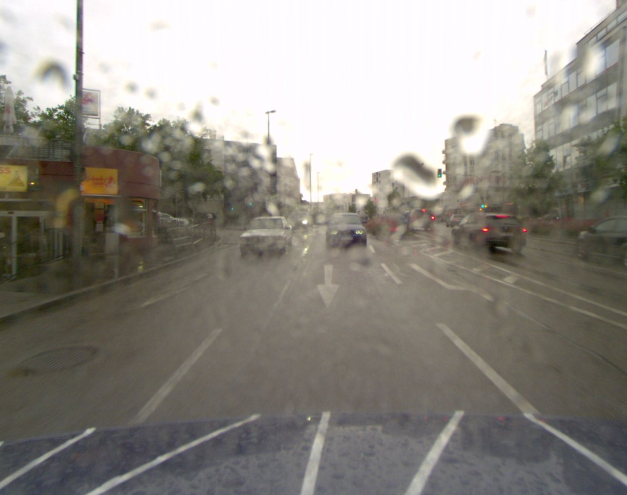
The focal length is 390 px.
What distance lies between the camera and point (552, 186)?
39500 millimetres

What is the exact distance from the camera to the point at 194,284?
947 cm

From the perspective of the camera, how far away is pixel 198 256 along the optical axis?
14734 millimetres

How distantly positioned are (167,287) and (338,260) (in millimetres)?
5534

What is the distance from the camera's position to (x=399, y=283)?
880 cm

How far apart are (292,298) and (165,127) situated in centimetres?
4940

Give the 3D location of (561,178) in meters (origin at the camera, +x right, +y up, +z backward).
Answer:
(25.22, 7.02, -38.71)

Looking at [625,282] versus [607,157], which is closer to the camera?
[625,282]

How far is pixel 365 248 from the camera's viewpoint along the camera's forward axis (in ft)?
53.7

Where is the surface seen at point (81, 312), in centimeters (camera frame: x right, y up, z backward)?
(-412, -112, -727)

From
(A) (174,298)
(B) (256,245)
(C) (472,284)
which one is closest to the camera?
(A) (174,298)

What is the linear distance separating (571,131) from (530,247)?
117 feet

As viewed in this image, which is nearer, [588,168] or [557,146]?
[588,168]

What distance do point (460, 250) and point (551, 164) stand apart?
31.2 metres

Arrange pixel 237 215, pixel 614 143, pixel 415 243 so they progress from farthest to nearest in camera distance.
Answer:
pixel 237 215 > pixel 614 143 > pixel 415 243

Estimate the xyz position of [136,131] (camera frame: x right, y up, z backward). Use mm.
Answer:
(-22943, 15192, -50888)

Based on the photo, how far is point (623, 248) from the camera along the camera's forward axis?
10221 millimetres

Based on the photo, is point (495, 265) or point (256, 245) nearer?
point (495, 265)

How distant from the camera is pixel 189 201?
60963 millimetres

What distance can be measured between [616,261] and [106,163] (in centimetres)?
1629

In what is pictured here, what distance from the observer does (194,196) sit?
6128cm

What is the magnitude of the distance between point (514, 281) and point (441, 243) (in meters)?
10.3

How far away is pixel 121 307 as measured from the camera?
745cm
